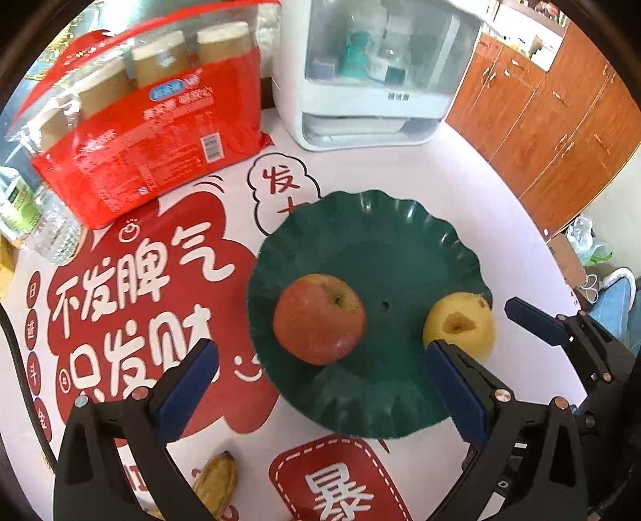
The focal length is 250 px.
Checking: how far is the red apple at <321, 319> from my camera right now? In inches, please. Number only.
6.3
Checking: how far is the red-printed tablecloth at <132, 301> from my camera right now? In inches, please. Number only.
8.1
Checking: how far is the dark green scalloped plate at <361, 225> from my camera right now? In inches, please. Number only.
10.0
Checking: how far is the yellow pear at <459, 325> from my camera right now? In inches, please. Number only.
6.8
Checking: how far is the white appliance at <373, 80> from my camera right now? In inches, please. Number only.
8.7
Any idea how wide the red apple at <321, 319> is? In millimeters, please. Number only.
64
